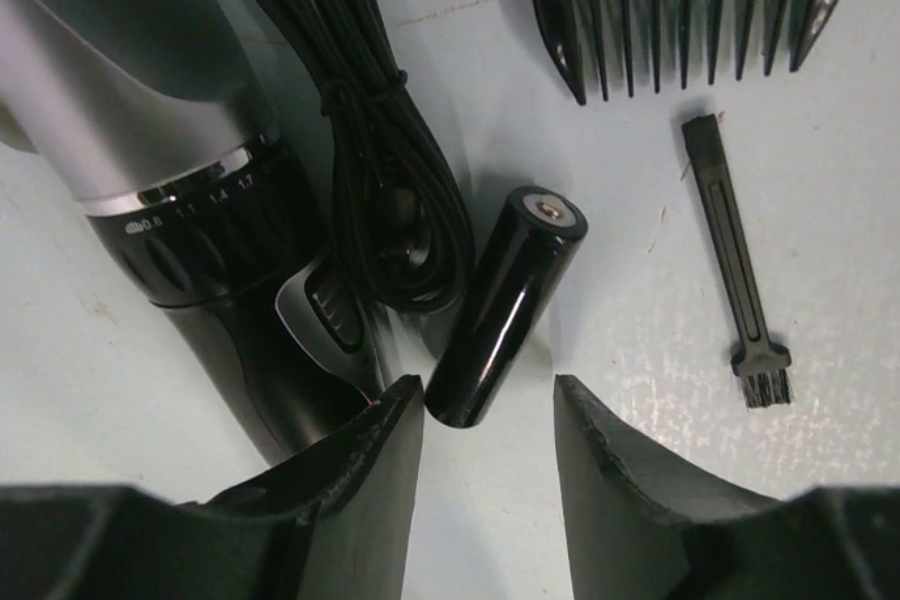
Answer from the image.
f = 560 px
Q1. To get the glossy black cylinder over to the toothed comb attachment, would it have to go right or left in the image?
a. right
b. left
A1. a.

Q2. Considering the location of the glossy black cylinder at pixel <511, 301>, what displacement along the camera's left/right, up/down and forward/back would the thin brush at pixel <736, 268> need to reach it?
a. 2in left, 0in down, 0in back
b. 2in right, 0in down, 0in back
A2. a.

Q3. To be placed on the toothed comb attachment, does the glossy black cylinder have to go down or up in the frame?
a. down
b. up
A3. b.

